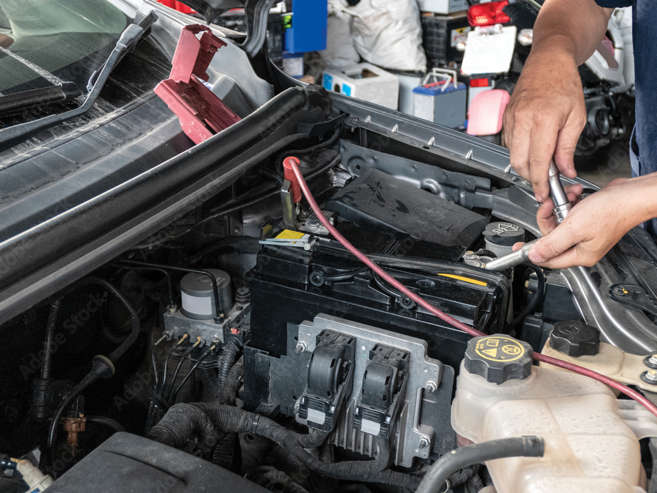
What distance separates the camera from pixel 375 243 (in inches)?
48.7

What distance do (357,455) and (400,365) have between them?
34cm

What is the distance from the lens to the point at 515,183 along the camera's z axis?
1471 millimetres

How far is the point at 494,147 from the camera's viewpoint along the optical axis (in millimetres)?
1582

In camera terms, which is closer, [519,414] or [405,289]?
[519,414]

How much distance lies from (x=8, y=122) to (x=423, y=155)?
98cm

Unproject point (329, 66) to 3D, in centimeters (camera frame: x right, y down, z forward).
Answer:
(1, -145, 472)

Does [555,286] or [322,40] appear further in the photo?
[322,40]

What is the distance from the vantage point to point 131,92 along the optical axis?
1.40 meters

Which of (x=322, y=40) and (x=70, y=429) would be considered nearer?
(x=70, y=429)

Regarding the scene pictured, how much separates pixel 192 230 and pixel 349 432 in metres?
0.64

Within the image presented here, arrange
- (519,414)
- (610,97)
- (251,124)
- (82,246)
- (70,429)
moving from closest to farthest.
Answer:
1. (519,414)
2. (82,246)
3. (70,429)
4. (251,124)
5. (610,97)

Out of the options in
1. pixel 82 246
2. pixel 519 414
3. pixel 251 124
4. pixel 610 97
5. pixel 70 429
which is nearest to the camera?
pixel 519 414

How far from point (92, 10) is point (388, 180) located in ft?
2.97

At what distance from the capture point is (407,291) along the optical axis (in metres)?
1.03

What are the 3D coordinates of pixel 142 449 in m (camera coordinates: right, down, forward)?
(-0.28, 0.30, 0.87)

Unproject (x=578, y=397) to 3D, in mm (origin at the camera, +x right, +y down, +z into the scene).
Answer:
(348, 210, 807)

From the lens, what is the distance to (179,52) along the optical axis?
131 cm

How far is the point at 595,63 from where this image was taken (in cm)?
399

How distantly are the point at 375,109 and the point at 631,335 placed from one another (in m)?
0.96

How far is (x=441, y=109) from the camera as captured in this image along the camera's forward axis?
471cm

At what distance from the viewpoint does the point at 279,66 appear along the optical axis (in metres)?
4.24
